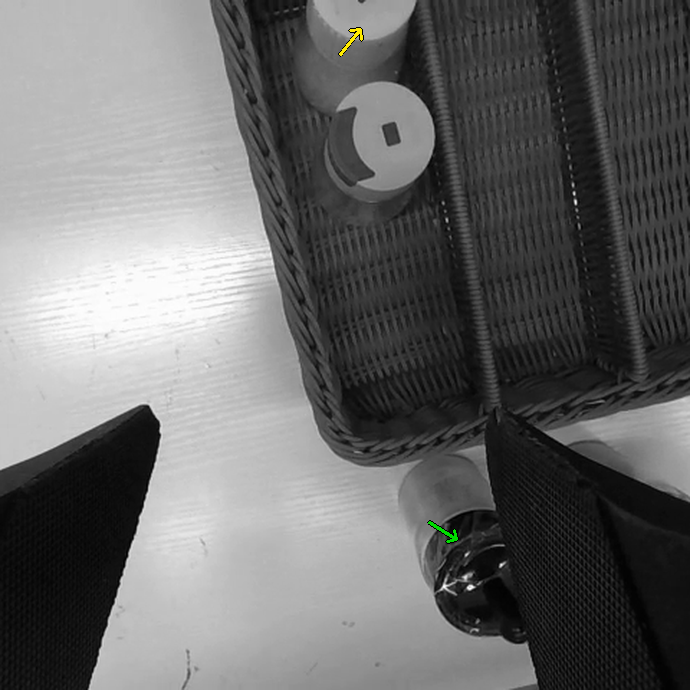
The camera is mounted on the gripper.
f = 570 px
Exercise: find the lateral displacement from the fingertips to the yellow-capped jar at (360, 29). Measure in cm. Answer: right 1.3 cm
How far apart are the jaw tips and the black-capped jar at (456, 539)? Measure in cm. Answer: 17.4 cm
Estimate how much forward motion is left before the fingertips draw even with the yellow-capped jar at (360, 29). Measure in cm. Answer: 17.5 cm
